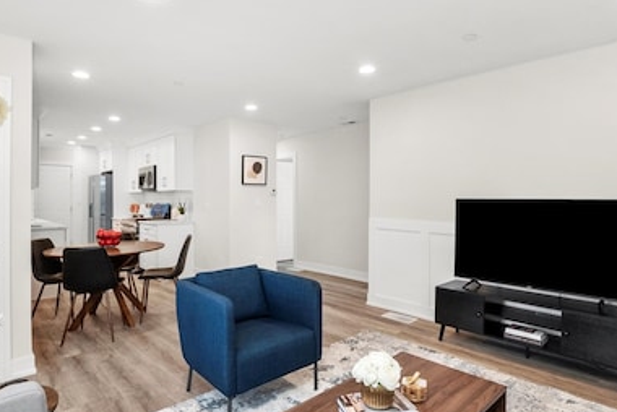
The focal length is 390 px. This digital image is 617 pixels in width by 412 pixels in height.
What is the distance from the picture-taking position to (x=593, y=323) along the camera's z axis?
2.75 meters

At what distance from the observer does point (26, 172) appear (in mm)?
2861

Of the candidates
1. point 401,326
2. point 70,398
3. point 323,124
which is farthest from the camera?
point 323,124

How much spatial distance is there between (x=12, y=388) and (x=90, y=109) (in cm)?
463

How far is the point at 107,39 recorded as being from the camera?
2.95 meters

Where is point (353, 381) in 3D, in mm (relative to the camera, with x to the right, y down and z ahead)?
(223, 889, 1933)

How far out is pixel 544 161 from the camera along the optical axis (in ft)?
11.1

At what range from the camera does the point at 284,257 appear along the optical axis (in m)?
7.49

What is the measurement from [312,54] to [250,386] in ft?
8.49

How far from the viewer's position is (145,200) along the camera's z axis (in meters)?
7.86

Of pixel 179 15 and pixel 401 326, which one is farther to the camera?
pixel 401 326

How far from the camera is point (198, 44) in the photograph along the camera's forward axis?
306 centimetres

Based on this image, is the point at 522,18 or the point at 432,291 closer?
the point at 522,18

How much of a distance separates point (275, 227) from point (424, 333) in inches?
120

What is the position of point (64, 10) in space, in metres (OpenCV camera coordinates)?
(-1.57, -1.25, 2.48)

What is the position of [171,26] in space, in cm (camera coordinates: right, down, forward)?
(-98, -127, 275)

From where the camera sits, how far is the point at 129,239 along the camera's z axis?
6551mm

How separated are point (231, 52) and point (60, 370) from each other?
2.84 m

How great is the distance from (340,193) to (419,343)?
10.9 feet

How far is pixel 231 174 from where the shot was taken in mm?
5565

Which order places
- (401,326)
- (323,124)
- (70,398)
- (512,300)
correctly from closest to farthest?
(70,398)
(512,300)
(401,326)
(323,124)

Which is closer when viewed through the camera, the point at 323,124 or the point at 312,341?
the point at 312,341

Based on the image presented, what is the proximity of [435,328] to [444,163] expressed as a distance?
1.69m
